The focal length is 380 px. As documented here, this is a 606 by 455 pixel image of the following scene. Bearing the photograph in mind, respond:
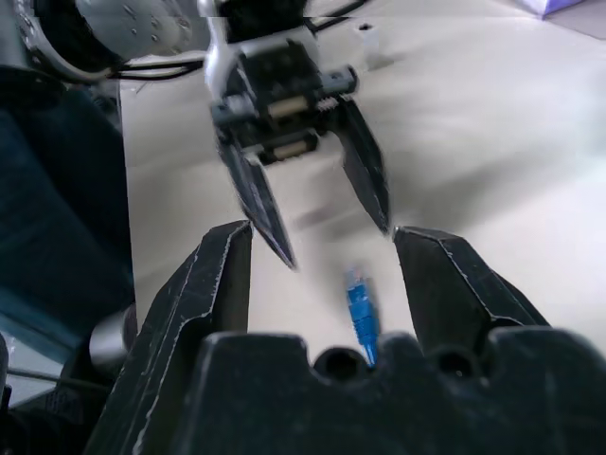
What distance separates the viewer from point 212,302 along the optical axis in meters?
0.064

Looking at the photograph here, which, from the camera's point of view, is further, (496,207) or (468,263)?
(496,207)

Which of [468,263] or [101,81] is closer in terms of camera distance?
[468,263]

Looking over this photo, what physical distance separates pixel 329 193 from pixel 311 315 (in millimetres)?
84

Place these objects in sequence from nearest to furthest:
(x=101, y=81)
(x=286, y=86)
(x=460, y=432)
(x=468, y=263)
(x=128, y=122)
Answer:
(x=460, y=432)
(x=468, y=263)
(x=286, y=86)
(x=101, y=81)
(x=128, y=122)

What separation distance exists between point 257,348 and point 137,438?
0.079 feet

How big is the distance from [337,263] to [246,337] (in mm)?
154

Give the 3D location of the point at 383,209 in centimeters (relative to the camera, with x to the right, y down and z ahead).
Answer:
(4.3, -0.8, 18.9)

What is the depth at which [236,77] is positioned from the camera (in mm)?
177

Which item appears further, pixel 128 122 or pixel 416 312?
pixel 128 122

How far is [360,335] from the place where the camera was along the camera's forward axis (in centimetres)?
18.0

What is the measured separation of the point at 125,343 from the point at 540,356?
1.306 feet

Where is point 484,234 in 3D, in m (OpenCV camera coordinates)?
(0.101, 0.004, 0.203)

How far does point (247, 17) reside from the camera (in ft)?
0.549

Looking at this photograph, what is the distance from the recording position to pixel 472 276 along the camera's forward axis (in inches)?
2.80

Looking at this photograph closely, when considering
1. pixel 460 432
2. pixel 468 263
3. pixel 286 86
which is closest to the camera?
pixel 460 432

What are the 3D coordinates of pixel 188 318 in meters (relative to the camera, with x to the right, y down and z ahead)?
(-0.018, 0.015, 0.062)

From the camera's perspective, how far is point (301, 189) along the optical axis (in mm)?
254

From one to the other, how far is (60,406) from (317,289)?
0.303m

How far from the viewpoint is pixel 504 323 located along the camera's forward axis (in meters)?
0.063

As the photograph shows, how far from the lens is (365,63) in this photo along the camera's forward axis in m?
0.319

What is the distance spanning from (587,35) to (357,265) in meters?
0.243

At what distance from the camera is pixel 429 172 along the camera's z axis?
23.5cm
